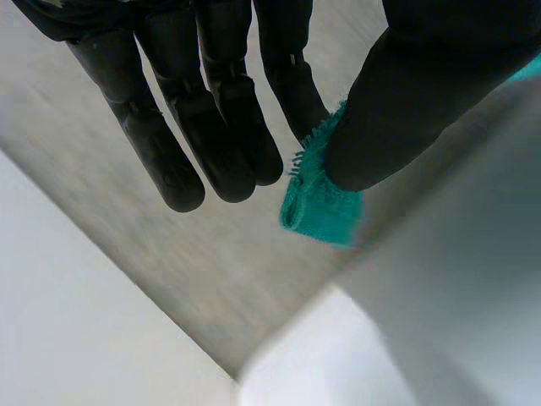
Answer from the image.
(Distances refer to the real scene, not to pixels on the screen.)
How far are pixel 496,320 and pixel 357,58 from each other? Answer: 44 cm.
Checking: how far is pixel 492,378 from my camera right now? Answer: 24 cm.
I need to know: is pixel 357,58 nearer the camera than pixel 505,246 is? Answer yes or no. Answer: No.
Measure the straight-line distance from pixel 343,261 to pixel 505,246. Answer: 28 cm.
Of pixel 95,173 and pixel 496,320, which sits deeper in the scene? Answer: Pixel 95,173.
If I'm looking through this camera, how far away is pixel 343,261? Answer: 58 cm.
